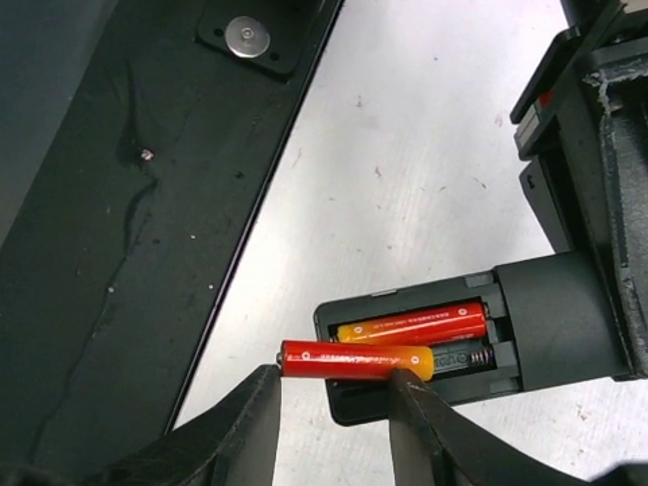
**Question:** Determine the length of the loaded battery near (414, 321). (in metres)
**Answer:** around 0.042 metres

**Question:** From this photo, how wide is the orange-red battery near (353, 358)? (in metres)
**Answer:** around 0.010 metres

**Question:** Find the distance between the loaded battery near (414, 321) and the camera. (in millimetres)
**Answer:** around 154 millimetres

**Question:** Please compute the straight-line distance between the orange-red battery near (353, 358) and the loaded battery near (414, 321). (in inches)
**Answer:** around 0.8 inches

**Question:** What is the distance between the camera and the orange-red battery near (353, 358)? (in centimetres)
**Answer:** around 14.9 centimetres

